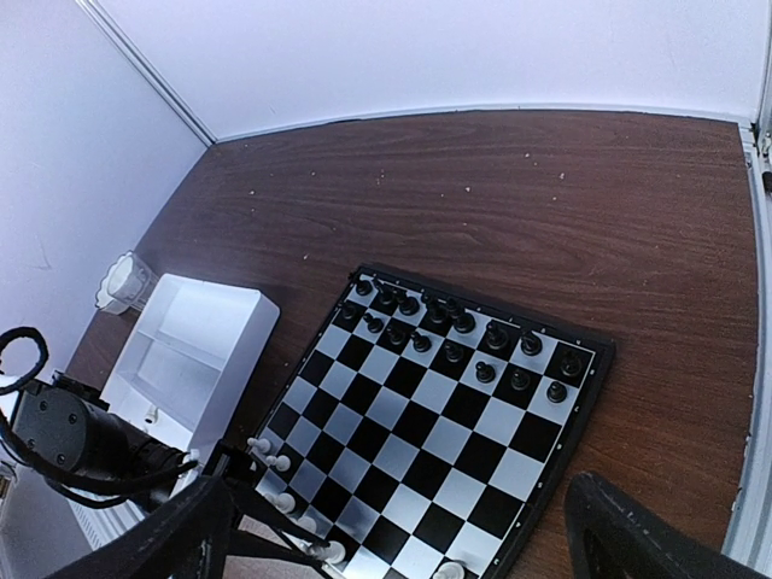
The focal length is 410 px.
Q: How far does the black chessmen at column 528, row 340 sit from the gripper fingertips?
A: 9.8 in.
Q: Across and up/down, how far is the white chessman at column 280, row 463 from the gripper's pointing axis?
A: Left 4.3 in, down 8.2 in.
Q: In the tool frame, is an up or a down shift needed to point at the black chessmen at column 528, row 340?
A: Down.
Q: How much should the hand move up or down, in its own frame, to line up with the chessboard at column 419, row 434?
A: Down 6.1 in.
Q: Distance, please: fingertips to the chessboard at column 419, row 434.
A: 9.5 in.
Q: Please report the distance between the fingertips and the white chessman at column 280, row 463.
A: 12.0 in.
